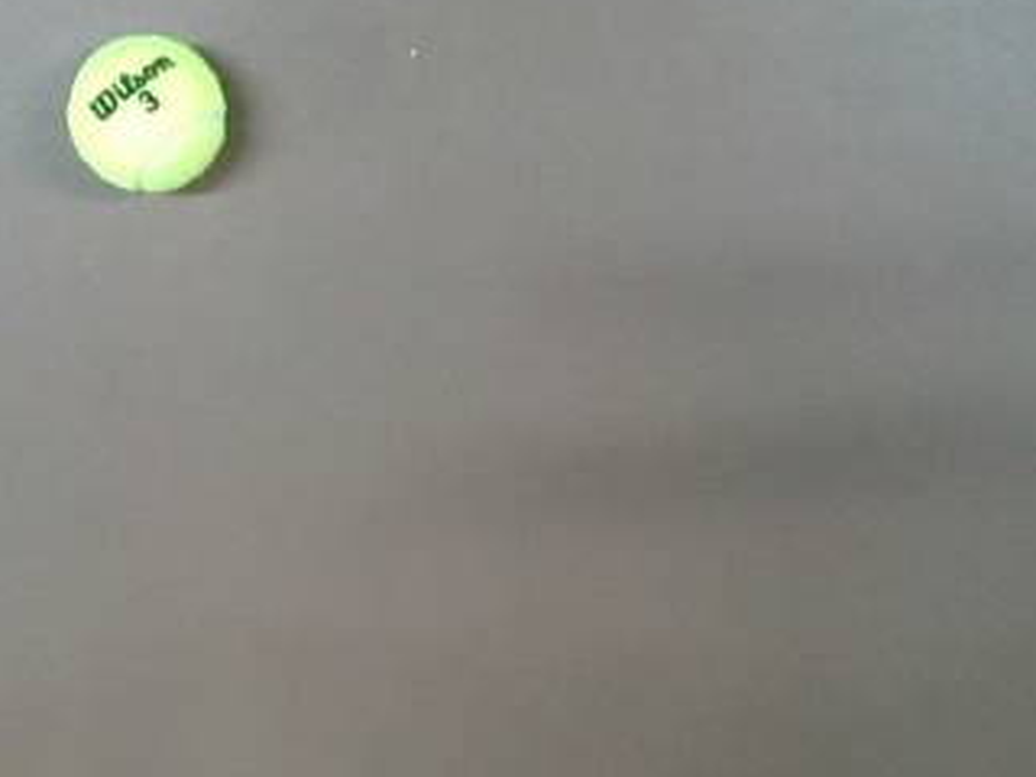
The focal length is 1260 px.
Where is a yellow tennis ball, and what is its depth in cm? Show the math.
Pixel: (144, 101)
Edges: (69, 113), (225, 113)
Apparent size = 225 − 69 = 156 px
Real size ≈ 6.7 cm
Distance from the camera = focal length × real size / apparent size = 1260 × 6.7 / 156 = 54.1 cm
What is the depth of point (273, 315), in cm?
60.4
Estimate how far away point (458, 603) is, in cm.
63.0
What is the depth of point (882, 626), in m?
0.630
